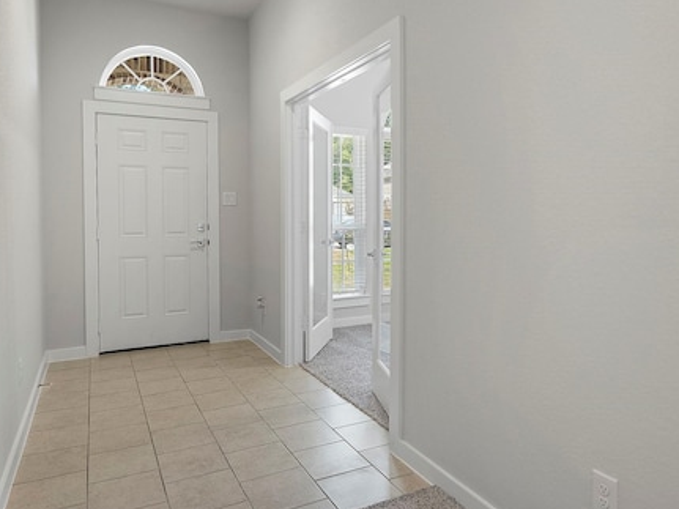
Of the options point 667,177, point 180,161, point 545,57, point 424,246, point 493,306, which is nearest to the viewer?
point 667,177

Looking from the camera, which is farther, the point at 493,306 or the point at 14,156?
the point at 14,156

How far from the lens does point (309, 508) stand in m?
2.10

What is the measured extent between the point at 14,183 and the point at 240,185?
7.49 feet

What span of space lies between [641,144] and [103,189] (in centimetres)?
409

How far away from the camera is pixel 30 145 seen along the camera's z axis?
3.28 m

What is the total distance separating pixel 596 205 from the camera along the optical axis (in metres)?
1.46

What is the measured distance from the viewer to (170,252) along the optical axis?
458 cm

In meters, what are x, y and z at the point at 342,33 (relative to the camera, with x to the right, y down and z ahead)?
(0.02, -1.28, 2.90)

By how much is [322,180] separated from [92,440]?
245 cm

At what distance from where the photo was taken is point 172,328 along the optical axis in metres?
4.65

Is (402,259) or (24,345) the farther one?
(24,345)

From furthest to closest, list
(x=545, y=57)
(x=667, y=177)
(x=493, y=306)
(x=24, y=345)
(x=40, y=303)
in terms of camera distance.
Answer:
(x=40, y=303) > (x=24, y=345) > (x=493, y=306) > (x=545, y=57) > (x=667, y=177)

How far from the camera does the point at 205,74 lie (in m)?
4.59

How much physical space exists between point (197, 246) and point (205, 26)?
78.4 inches

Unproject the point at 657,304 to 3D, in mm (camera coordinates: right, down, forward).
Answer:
(824, 129, 1312)

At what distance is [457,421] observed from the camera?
2.10 metres

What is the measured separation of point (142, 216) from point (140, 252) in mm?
313

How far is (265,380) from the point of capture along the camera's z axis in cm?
367

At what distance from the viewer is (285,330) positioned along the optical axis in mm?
3945

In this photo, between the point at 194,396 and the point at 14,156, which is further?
the point at 194,396

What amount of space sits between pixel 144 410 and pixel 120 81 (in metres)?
2.87

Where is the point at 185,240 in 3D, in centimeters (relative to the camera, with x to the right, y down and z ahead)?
(-138, -13, 462)
